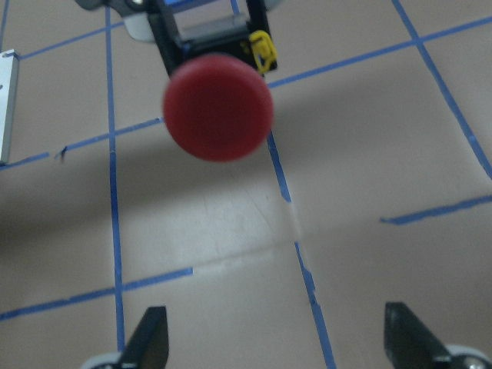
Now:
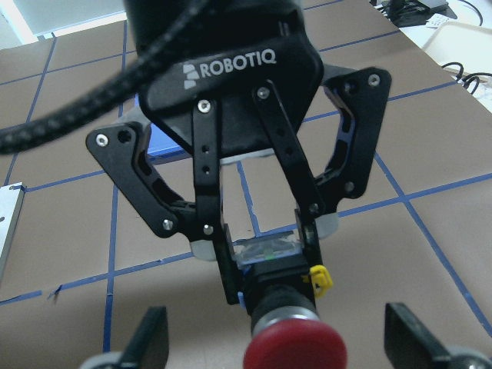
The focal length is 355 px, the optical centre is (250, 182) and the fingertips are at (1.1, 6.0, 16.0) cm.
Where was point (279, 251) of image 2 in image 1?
[222, 27]
